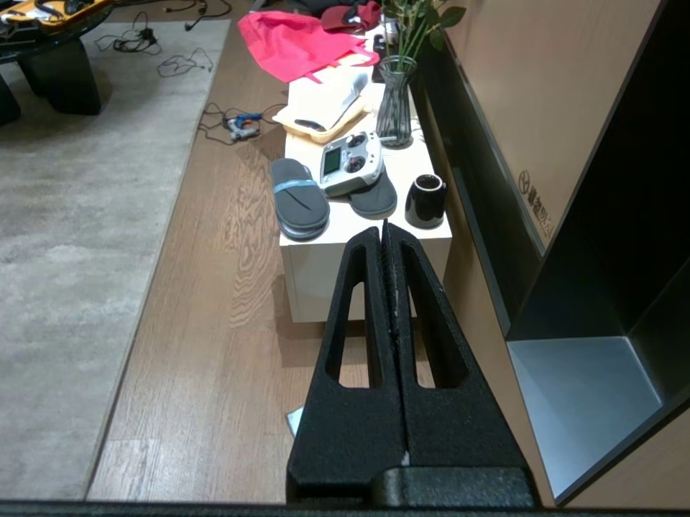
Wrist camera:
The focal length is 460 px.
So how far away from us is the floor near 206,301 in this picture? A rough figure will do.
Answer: 1.39 m
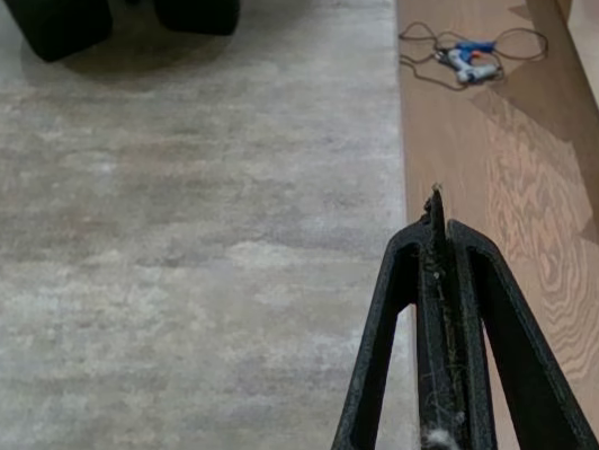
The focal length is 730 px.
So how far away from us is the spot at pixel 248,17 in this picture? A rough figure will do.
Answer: 2.27 m
